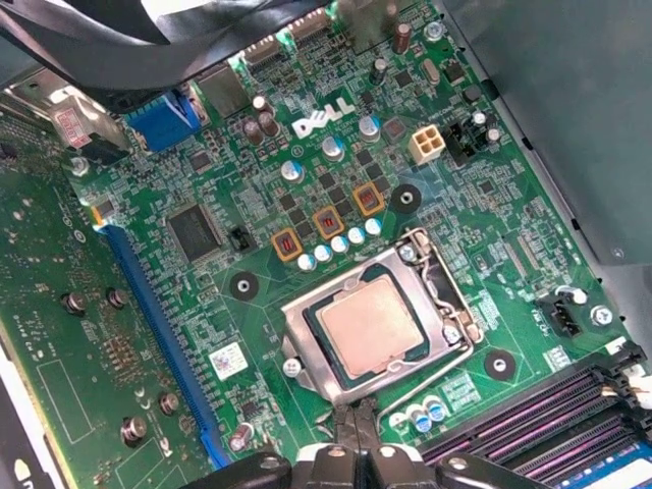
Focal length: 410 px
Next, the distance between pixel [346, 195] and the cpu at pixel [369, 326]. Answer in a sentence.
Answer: Between pixel [346, 195] and the cpu at pixel [369, 326], the distance is 2.1 inches.
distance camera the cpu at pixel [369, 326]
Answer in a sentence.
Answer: From the lens, the cpu at pixel [369, 326] is about 6.1 inches away.
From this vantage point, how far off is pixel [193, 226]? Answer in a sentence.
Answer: Pixel [193, 226] lies at roughly 6.5 inches from the camera.
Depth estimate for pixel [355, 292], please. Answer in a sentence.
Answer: The distance between the lens and pixel [355, 292] is 6.2 inches.
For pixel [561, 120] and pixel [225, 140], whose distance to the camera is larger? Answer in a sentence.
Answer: Between pixel [561, 120] and pixel [225, 140], the greater distance from the camera belongs to pixel [225, 140].
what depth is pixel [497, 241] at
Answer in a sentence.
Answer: Relative to the camera, pixel [497, 241] sits at a depth of 6.3 inches.
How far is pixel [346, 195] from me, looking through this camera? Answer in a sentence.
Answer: The depth of pixel [346, 195] is 6.5 inches.
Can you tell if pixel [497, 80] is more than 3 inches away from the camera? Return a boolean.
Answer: true
